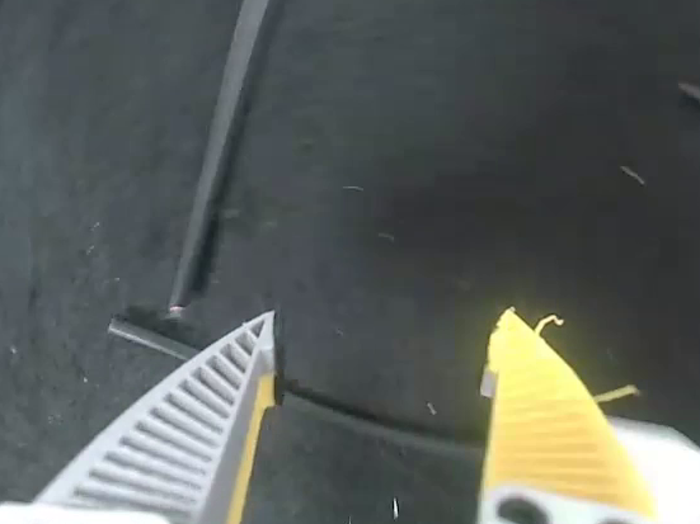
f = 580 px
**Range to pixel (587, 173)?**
~17 cm.

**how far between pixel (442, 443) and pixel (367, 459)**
~2 cm.

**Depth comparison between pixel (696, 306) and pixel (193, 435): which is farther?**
Pixel (696, 306).

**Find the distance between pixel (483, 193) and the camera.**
~17 cm.

